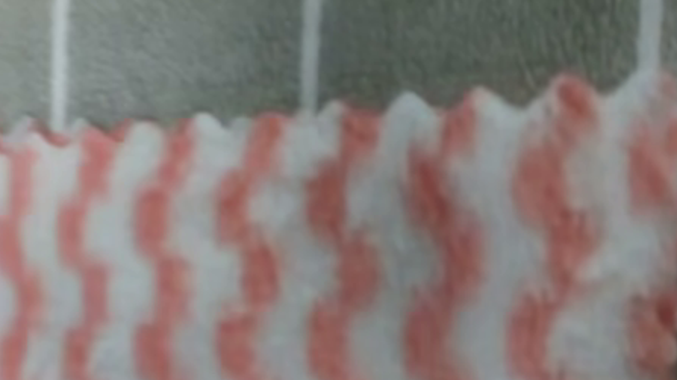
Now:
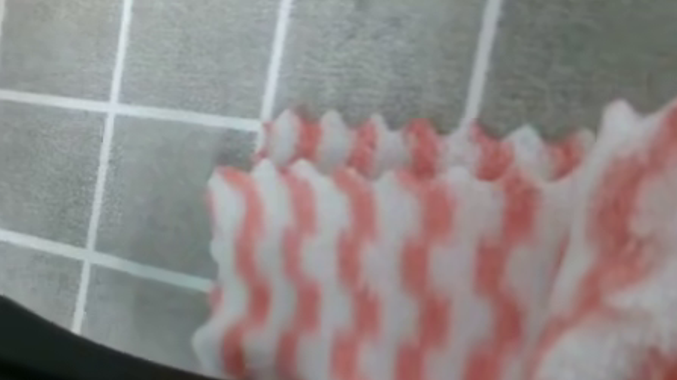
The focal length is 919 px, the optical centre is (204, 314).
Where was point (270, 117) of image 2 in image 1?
out of view
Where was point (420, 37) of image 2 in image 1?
out of view
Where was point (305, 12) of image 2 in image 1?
out of view
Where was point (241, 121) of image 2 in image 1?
out of view
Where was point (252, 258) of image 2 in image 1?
out of view
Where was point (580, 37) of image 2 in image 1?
out of view
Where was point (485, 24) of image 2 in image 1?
out of view
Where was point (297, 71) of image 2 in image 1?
out of view
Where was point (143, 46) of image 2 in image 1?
out of view
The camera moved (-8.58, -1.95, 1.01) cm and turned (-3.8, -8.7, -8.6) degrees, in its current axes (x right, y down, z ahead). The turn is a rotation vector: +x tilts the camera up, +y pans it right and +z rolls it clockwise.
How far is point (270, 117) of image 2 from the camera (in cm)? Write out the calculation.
Match in image 1: out of view, so can't triangulate
Depth by eye: about 21.0 cm
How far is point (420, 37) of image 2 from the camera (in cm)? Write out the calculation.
Match in image 1: out of view, so can't triangulate
Depth by eye: about 19.0 cm
